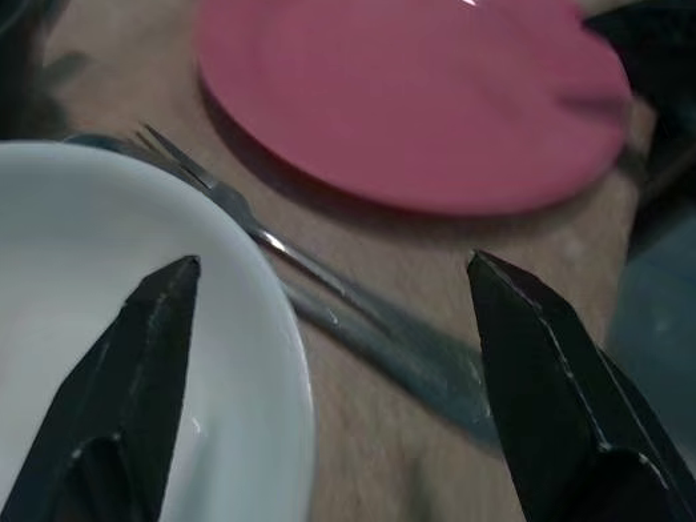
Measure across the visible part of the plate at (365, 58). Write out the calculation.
Physical size: about 20.5 cm
Edge pixels: (197, 21), (626, 116)
Size in the image = sqrt((626 - 197)^2 + (116 - 21)^2) = 439 px
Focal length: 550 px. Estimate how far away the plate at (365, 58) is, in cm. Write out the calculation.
Distance from the camera = focal length * physical size / size in the image = 550 * 20.5 / 439 = 25.7 cm
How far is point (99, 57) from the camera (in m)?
0.26
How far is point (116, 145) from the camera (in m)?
0.23
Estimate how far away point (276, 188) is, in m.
0.23
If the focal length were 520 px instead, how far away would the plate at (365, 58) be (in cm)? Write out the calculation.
Distance from the camera = focal length * physical size / size in the image = 520 * 20.5 / 439 = 24.3 cm
